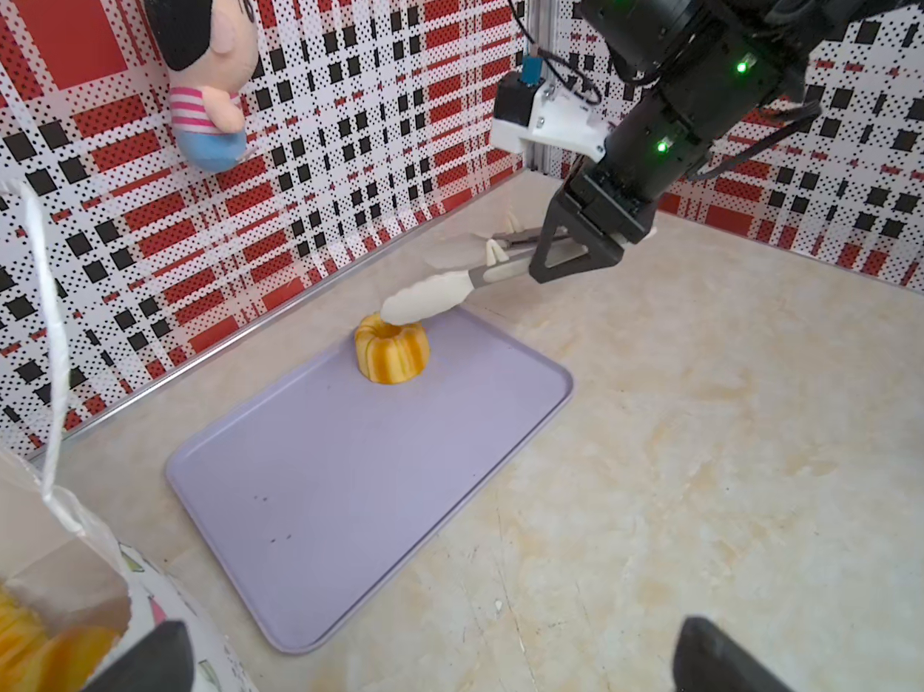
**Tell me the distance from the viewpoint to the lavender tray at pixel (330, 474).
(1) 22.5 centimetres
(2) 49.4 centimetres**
(2) 49.4 centimetres

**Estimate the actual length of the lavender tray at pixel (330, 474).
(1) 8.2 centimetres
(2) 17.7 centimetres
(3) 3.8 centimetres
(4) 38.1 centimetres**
(4) 38.1 centimetres

